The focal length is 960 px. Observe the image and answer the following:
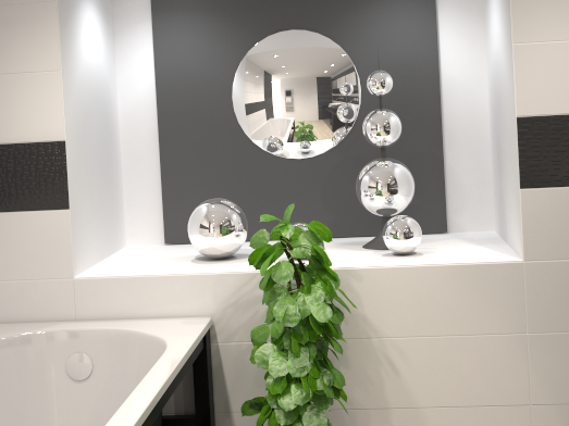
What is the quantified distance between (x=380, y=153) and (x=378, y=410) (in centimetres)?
127

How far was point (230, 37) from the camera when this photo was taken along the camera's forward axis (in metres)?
4.57

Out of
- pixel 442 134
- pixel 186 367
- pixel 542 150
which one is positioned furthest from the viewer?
pixel 442 134

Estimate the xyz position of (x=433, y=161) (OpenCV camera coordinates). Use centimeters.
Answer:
(70, -25, 456)

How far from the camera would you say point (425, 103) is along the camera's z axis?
14.9ft

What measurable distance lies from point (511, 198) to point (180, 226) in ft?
5.32

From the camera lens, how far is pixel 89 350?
12.4 feet

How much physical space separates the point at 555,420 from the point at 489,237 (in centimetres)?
91

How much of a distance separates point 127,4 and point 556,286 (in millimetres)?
2387

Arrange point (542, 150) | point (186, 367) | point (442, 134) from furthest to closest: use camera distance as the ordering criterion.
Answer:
point (442, 134), point (542, 150), point (186, 367)

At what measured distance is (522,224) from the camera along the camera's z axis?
3744 mm

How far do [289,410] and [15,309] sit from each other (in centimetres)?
125

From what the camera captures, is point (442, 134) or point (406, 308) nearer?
point (406, 308)

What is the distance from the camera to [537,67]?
12.0 feet

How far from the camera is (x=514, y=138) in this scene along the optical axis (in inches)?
149

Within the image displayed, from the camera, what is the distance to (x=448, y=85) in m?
4.54

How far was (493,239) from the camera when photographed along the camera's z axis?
171 inches

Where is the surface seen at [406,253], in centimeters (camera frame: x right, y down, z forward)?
(50, 17, 402)

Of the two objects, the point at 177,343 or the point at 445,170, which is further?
the point at 445,170

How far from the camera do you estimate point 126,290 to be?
12.8 feet

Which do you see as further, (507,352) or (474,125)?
(474,125)

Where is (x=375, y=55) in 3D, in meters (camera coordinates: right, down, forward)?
(0.43, -0.74, 4.52)

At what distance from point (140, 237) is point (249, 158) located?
2.20ft
